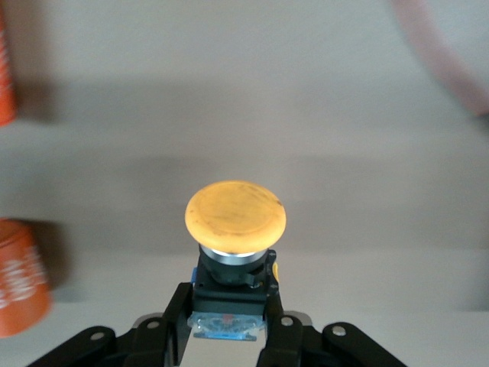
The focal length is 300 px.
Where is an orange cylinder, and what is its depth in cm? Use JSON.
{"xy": [24, 290], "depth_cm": 22.5}
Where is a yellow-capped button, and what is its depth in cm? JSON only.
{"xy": [233, 217], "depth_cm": 11.1}
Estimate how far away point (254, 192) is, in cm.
12.0
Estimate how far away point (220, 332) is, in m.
0.141
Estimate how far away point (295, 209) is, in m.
0.229
